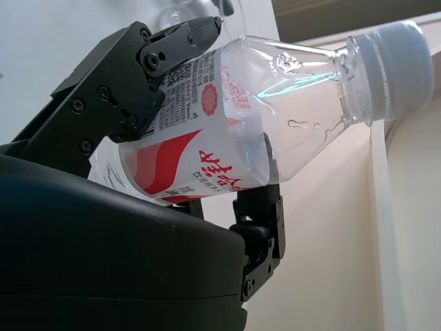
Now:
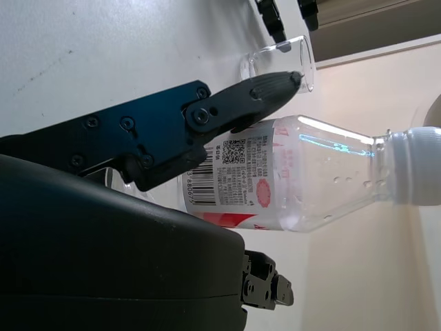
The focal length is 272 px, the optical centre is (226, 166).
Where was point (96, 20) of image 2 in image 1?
out of view
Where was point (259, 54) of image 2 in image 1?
[183, 11]
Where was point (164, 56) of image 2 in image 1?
out of view
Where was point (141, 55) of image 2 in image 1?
out of view
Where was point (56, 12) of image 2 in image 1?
out of view
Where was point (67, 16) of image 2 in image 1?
out of view
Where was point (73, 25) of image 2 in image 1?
out of view
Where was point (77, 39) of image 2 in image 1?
out of view
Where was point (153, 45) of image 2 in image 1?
out of view
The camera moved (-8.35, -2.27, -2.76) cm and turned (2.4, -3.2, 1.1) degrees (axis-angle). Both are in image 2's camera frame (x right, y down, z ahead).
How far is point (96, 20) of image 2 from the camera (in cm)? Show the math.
Match in image 1: out of view, so can't triangulate
Depth ~ 17.3 cm
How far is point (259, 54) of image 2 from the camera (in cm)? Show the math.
Match in image 1: (183, 11)
Lens distortion: small
Without the rotation = (183, 11) rotated by (-2.4, 3.2, -1.1) degrees = (196, 27)
Parallax in x = 196 - 259 = -63 px
Pixels from centre = 196 - 226 = -30 px
Depth = (focal length * move right - pixels from centre * move ahead) / parallax = (272 * (-8.35) - (-30) * (-2.76)) / (-63) = (-2271.2 - 82.8) / (-63) = -2354 / (-63) = 37.4 cm
